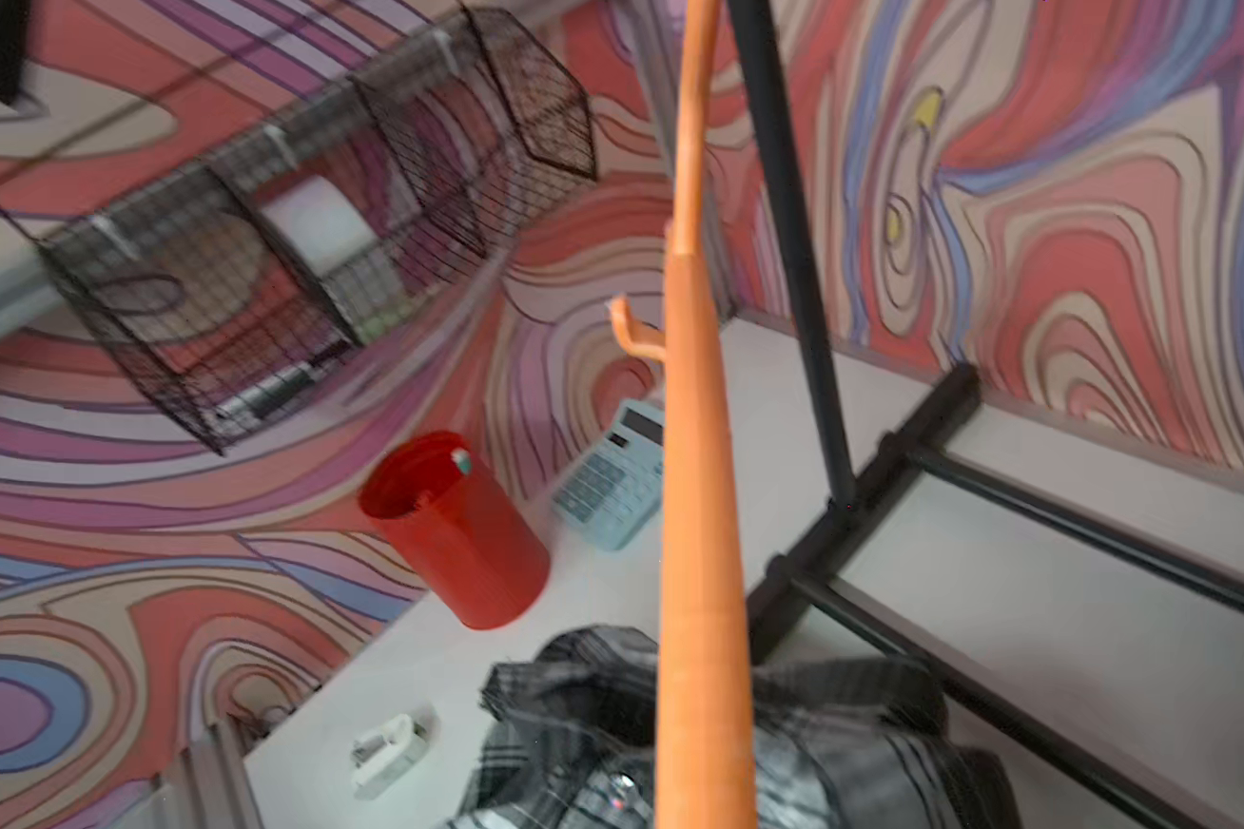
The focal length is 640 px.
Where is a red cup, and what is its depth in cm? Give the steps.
Location: (447, 517)
Opposite edges: (415, 570), (502, 490)
Size in pixels = sqrt((502 - 415)^2 + (570 - 490)^2) = 118 px
Physical size ≈ 9.8 cm
Distance = focal length * physical size / size in pixels = 640 * 9.8 / 118 = 53.2 cm
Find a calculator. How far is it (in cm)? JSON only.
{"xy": [606, 501], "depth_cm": 66.6}
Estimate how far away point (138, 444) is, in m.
0.524
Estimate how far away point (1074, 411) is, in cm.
61.7
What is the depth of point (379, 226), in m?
0.562
